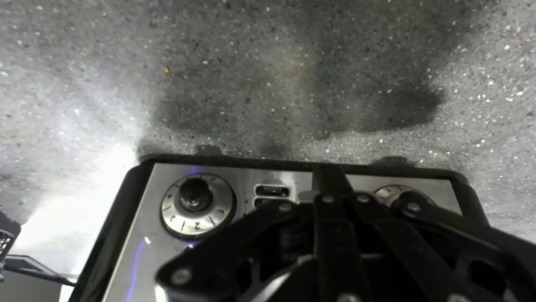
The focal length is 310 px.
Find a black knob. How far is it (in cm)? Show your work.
Pixel: (196, 197)
Opposite edges: (194, 178), (197, 211)
Size in the image = √((197 − 194)² + (211 − 178)²) = 33 px
True size ≈ 2.1 cm
Depth = focal length × true size / size in the image = 310 × 2.1 / 33 = 19.7 cm
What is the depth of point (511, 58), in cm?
16.9
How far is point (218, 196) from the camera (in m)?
0.205
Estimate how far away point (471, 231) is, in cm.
10.5
